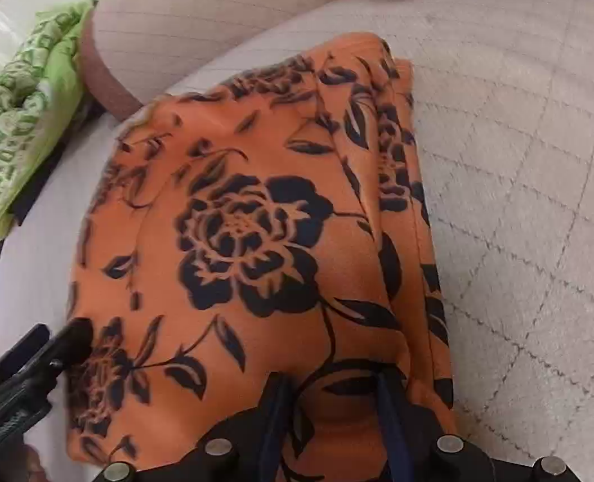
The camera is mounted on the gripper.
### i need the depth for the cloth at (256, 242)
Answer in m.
It's roughly 0.135 m from the lens.

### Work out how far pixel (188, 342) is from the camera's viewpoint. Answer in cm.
Close to 13.2 cm.

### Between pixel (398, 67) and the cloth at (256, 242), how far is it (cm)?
About 16.6 cm, straight-line.

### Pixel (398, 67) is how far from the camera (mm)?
It's 211 mm away.

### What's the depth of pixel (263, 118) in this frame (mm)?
It's about 188 mm away.

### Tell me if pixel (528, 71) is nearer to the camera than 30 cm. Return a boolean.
True

